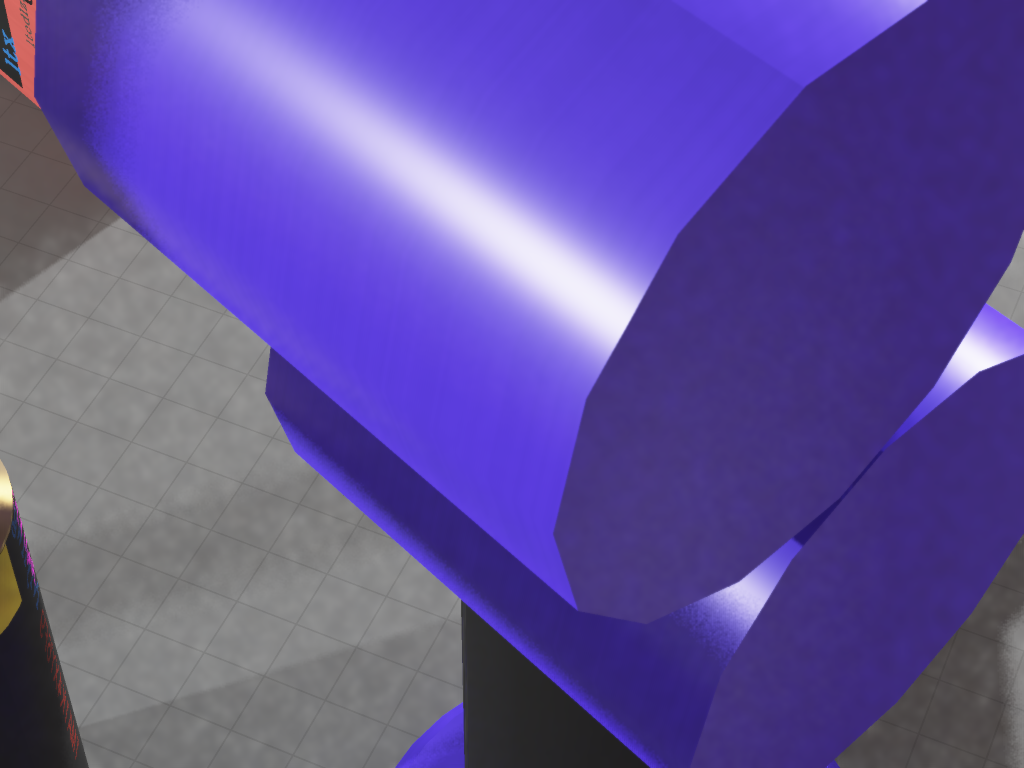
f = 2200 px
Comparing the spot at pixel <2, 521> with the spot at pixel <52, 563>, the object at greater depth is the spot at pixel <52, 563>.
Of the spot at pixel <24, 585> and the spot at pixel <423, 91>, the lower depth value goes to the spot at pixel <423, 91>.
Measured from the camera, the spot at pixel <993, 496> is 13.4 inches away.
The spot at pixel <5, 487> sits 16.5 inches from the camera.
The camera is separated from the spot at pixel <499, 673> by 14.8 inches.
The straight-line distance between the spot at pixel <499, 673> and the spot at pixel <52, 563> is 8.8 inches.
